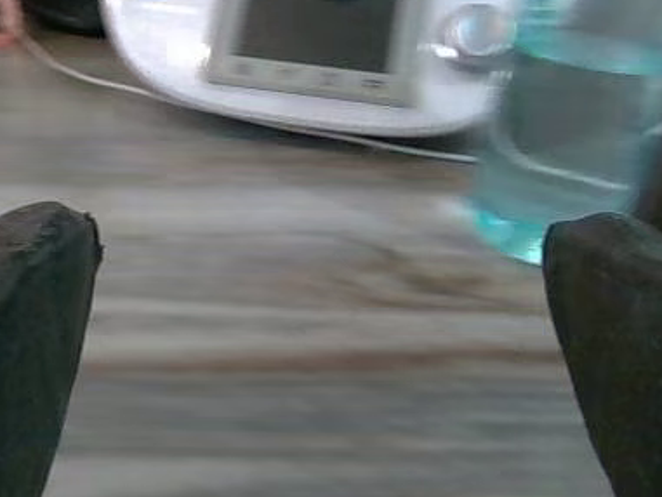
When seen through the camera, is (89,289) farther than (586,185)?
No

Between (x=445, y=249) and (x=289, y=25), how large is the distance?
0.531 feet

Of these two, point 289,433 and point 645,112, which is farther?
point 645,112

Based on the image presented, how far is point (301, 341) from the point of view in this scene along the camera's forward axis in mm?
260

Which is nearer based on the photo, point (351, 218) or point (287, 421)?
point (287, 421)

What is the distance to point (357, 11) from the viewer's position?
0.391 metres

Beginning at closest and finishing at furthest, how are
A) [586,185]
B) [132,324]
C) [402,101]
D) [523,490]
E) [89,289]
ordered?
[89,289], [523,490], [132,324], [586,185], [402,101]

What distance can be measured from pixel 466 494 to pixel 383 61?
0.246m

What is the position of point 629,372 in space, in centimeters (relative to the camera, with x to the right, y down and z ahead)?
(3.3, 1.4, 8.2)

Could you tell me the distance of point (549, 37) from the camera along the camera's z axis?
274mm

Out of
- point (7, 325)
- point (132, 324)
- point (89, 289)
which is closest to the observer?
point (7, 325)

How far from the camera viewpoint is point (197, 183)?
35.5 cm

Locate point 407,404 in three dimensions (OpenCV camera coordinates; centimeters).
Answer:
(2.5, 5.1, 23.9)

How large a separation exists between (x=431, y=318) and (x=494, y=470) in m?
0.072

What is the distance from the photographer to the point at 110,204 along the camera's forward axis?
33.0cm

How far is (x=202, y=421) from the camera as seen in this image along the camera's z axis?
22.2 cm

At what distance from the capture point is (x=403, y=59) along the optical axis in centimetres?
38.4

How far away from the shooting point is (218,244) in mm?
309

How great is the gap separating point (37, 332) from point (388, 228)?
265mm

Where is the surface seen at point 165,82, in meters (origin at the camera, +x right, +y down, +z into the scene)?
(-0.094, -0.095, 0.392)

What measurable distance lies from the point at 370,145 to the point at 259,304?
0.533ft

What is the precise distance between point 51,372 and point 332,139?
1.128 feet

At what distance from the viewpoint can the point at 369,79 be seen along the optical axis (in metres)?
0.384
